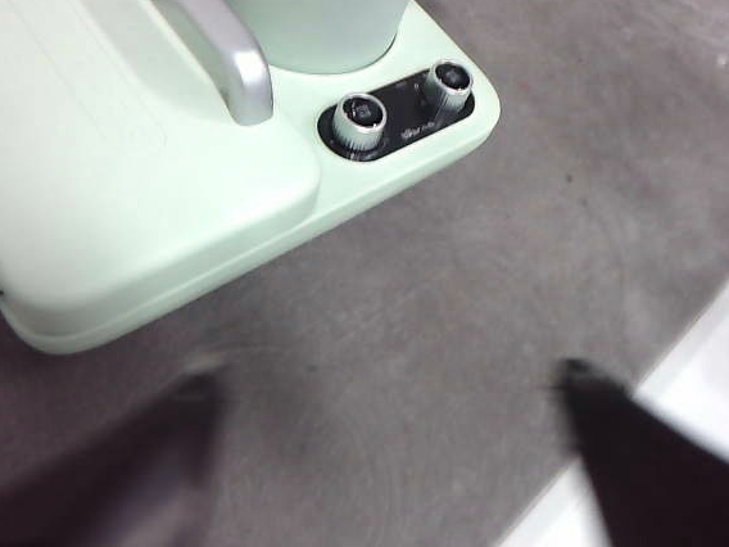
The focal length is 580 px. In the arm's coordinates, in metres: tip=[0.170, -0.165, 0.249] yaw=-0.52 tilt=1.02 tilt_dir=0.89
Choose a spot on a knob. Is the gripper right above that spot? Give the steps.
Knob: at (360, 120)
Going straight down, the gripper lands: below the image
Error right in the image ~ 0.013 m
Error up in the image ~ 0.231 m
Image right, in the arm's axes = (cos(yaw), sin(yaw)) = (cos(-0.52), sin(-0.52)) = (0.868, -0.497)
Image up, in the arm's axes = (-sin(yaw), cos(yaw)) = (0.497, 0.868)
Move = error right * image right + error up * image up = 0.013 * (0.868, -0.497) + 0.231 * (0.497, 0.868) = (0.126, 0.194) m
New position = tip + move = (0.170, -0.165) + (0.126, 0.194) = (0.296, 0.029) m
Distance to move = sqrt(0.126**2 + 0.194**2) = 0.231 m
Lined up (within 0.02 m)? 0.231 >= 0.02, so no
